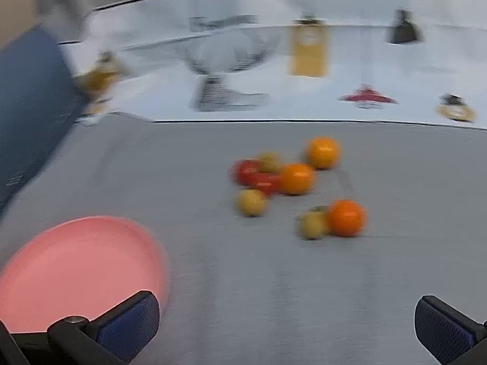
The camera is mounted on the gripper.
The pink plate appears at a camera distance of fourteen inches.
